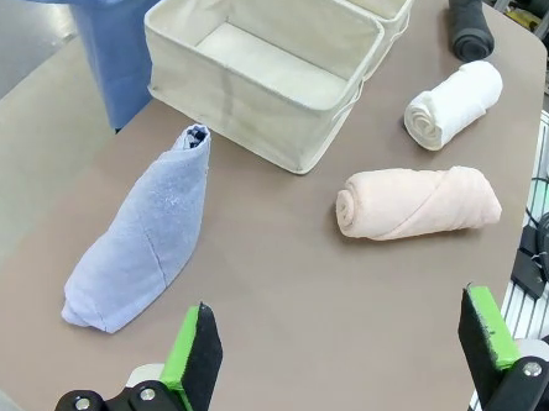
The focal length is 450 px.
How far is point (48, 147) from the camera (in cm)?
150.8
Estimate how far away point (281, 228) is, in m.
0.58
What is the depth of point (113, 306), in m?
0.44
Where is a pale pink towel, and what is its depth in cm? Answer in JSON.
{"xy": [385, 204], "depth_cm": 54.1}
